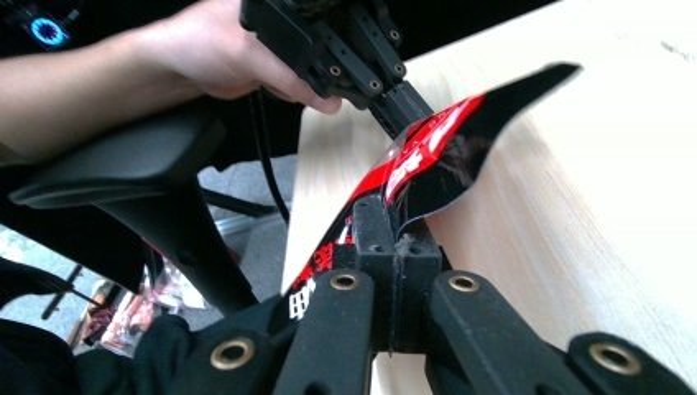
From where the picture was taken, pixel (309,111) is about 352 millimeters away.
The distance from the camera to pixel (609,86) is 221 millimeters.
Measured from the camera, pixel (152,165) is 252 millimeters away.
